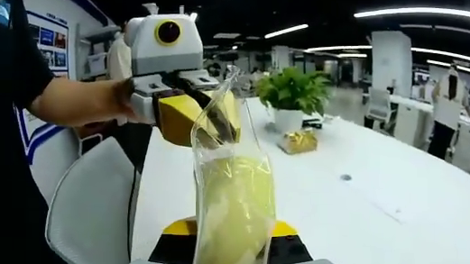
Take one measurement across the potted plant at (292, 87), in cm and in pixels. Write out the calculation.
True size: about 23.6 cm
Edge pixels: (282, 70), (308, 114)
Apparent size = sqrt((308 - 282)^2 + (114 - 70)^2) = 51 px
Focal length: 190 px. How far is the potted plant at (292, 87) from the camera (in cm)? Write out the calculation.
Distance = focal length * true size / apparent size = 190 * 23.6 / 51 = 87.9 cm
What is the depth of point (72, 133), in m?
1.885
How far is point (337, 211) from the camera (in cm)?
38.7
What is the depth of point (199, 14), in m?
4.234
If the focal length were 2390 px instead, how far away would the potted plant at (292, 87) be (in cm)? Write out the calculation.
Distance = focal length * true size / apparent size = 2390 * 23.6 / 51 = 1106.0 cm
